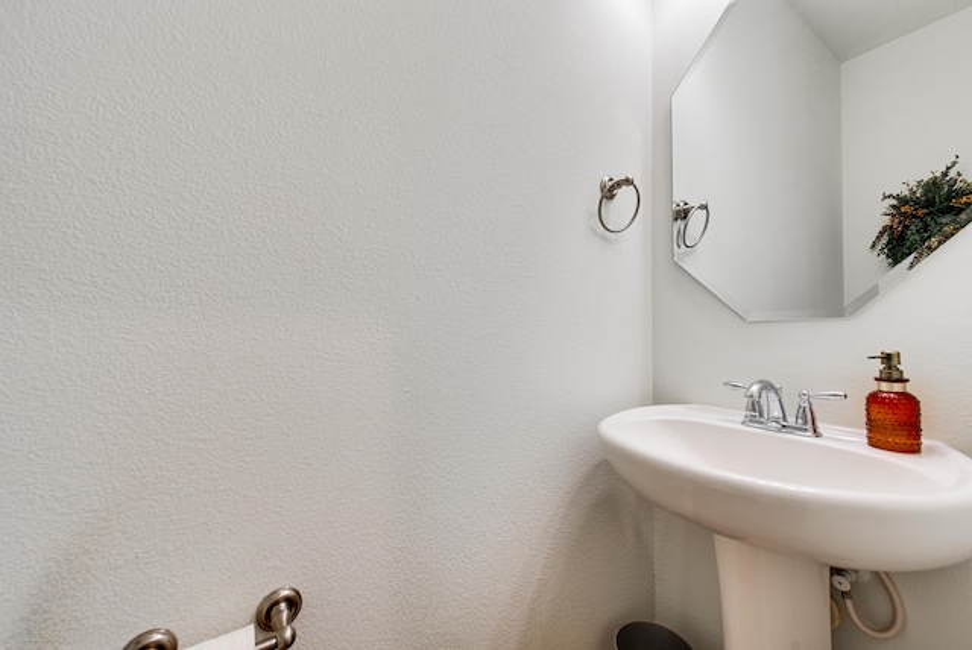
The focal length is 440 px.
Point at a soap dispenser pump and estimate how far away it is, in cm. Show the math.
Location: (893, 410)
Edge pixels: (886, 353), (901, 451)
Apparent span = sqrt((901 - 886)**2 + (451 - 353)**2) = 99 px
Physical span ~ 17.5 cm
Distance = focal length * physical span / apparent span = 440 * 17.5 / 99 = 77.8 cm
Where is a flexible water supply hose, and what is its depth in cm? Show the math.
Location: (857, 620)
Edge pixels: (834, 573), (902, 627)
Apparent span = sqrt((902 - 834)**2 + (627 - 573)**2) = 87 px
Physical span ~ 16.8 cm
Distance = focal length * physical span / apparent span = 440 * 16.8 / 87 = 85.0 cm
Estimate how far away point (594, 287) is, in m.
1.098
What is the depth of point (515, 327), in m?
0.949
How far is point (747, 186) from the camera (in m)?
1.086
